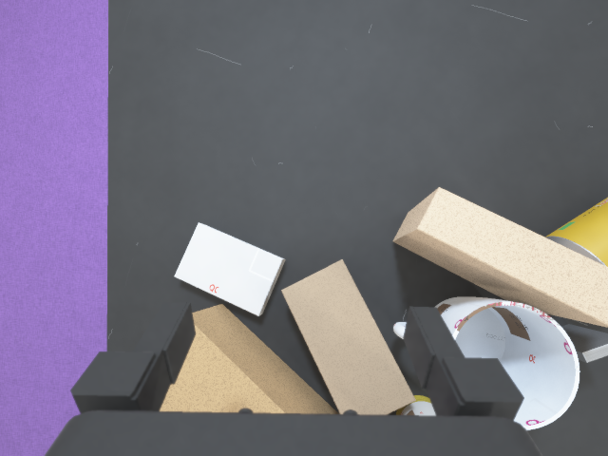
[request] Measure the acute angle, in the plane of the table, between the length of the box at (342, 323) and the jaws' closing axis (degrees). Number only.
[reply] 62
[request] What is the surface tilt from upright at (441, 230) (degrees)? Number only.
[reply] 90
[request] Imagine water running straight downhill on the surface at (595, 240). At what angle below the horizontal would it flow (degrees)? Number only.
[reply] 37
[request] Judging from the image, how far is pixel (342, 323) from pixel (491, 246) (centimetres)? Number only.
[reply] 14.2
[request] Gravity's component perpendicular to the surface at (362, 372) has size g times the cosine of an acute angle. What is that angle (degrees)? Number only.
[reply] 0
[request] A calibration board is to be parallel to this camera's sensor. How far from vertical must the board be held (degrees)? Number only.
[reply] 80
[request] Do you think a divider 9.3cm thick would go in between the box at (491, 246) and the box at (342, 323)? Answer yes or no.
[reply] no
